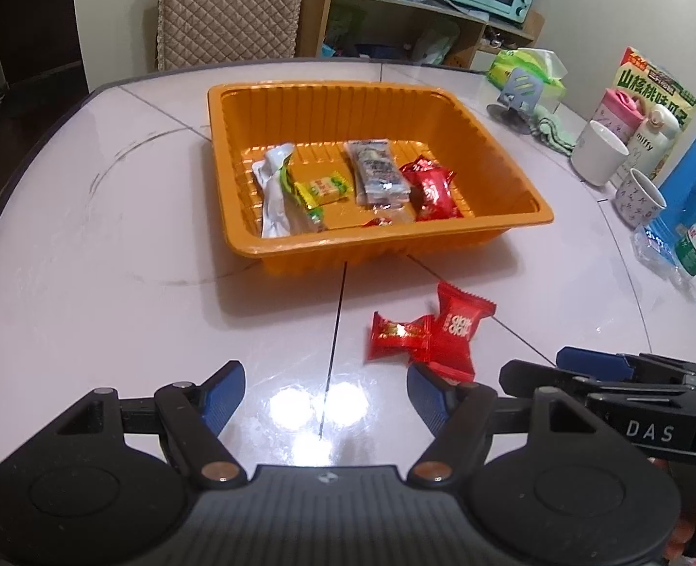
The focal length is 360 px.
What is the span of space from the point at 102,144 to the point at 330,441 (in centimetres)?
38.4

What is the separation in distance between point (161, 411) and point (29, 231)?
0.310 m

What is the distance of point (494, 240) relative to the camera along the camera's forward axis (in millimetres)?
349

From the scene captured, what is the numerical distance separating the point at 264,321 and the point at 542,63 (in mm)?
698

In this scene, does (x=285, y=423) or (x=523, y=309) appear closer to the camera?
(x=285, y=423)

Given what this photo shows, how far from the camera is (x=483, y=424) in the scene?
0.078 metres

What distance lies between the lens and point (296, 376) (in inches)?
9.18

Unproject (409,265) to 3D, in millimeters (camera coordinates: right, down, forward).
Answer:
(52, -15, 306)

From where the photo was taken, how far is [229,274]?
10.42 inches

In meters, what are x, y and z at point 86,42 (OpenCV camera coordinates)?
(-0.904, -0.849, 0.802)

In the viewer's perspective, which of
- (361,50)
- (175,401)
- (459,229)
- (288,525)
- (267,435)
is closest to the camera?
(288,525)

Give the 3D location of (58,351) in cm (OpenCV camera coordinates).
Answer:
(-20.8, 5.1, 19.7)

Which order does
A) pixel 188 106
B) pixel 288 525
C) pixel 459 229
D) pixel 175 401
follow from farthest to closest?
pixel 188 106 > pixel 459 229 > pixel 175 401 > pixel 288 525

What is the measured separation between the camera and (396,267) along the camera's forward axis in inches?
11.89

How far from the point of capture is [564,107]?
71.1 cm

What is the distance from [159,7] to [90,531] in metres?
1.154

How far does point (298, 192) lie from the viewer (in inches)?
12.28

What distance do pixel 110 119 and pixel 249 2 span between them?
76.3 cm

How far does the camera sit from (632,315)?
343 millimetres

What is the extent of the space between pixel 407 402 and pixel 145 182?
30.2cm

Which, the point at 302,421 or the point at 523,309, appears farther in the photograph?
the point at 523,309

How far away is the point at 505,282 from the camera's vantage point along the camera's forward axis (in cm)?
32.0

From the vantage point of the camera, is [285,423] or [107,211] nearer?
[285,423]
